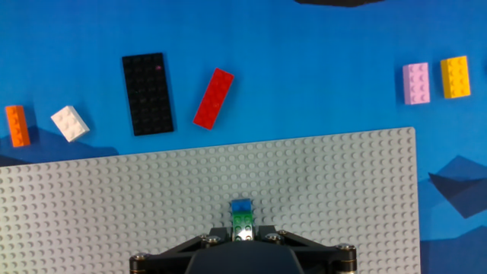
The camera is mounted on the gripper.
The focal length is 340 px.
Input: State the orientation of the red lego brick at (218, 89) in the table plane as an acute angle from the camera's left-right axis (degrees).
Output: 66
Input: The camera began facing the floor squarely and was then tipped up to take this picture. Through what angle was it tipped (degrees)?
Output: 5
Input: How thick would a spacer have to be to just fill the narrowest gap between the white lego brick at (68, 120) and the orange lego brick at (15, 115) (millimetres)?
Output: 23
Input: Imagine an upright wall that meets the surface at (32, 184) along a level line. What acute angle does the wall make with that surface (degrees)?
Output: 88
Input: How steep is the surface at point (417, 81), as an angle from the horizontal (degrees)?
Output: 2
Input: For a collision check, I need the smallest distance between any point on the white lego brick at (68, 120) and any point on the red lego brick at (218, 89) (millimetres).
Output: 83
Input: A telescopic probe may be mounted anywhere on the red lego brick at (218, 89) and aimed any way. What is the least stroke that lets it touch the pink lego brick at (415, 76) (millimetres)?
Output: 139
